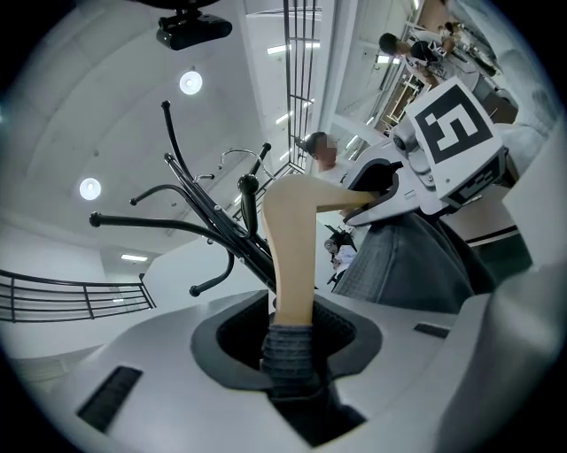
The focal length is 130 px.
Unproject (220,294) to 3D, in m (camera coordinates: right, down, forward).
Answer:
(-1.165, 1.244, 2.170)

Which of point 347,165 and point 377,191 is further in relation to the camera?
point 347,165

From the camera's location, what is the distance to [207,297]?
2148 mm

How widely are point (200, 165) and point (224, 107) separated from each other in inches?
84.48

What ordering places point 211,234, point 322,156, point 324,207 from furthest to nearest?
1. point 322,156
2. point 211,234
3. point 324,207

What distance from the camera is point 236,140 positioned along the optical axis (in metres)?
4.402

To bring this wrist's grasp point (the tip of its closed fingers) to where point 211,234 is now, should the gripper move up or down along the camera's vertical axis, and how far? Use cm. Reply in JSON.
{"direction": "up", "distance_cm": 4.1}

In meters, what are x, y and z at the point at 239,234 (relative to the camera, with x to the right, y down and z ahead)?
(-0.071, 0.013, 0.211)

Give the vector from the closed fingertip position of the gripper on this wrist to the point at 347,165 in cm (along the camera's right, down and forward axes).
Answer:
(49.9, -54.3, 83.3)

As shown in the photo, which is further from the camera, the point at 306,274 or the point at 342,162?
the point at 342,162

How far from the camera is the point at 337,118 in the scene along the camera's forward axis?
2528mm

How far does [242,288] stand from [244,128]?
5.181m

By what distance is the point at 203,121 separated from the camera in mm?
3067

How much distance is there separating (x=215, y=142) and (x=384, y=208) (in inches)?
212.13

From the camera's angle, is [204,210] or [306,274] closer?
[306,274]

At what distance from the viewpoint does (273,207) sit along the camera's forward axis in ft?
0.361

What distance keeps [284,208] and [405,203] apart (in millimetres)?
124

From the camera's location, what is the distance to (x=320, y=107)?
2479 millimetres

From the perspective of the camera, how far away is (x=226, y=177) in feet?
17.322

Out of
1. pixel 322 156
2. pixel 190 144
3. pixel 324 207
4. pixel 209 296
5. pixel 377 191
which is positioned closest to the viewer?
pixel 324 207

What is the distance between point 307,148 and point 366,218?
0.979 m

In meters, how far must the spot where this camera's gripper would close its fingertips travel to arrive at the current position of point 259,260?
0.107

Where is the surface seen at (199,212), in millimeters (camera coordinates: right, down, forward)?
(-171, -29, 246)

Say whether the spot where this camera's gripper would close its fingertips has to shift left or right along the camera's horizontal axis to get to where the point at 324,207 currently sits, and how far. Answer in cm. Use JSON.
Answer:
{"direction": "right", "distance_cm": 3.2}

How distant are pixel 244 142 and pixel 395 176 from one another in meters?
5.909

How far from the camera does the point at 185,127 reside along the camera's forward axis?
283.0 centimetres

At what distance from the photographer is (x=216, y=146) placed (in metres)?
4.062
